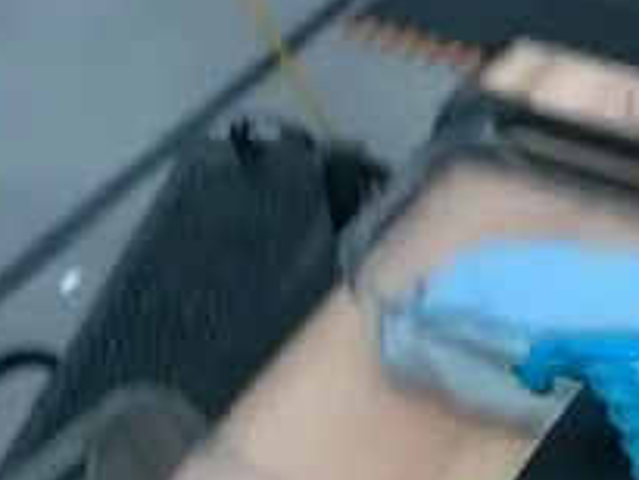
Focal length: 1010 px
Question: Guess how far the blue towel @ (624, 406) is from the lens. [m] Use a full sentence.
Answer: The distance from the camera to the blue towel @ (624, 406) comes out to 0.091 m.

Question: Find the depth of the spot at (254, 444). [m] Use a full sentence.
Answer: The distance from the camera to the spot at (254, 444) comes out to 0.678 m.

Question: What distance is the spot at (490, 207) from the camera at? [m] Tell me briefly.
Answer: The depth of the spot at (490, 207) is 0.818 m.

Question: Tell me how far into the scene the spot at (135, 95) sits, measured from the camera. [m] Use a full sentence.
Answer: The distance between the lens and the spot at (135, 95) is 2.610 m.

Question: What's the range from the camera to the spot at (450, 160)? [m] Use a full sentence.
Answer: The spot at (450, 160) lies at roughly 0.859 m from the camera.

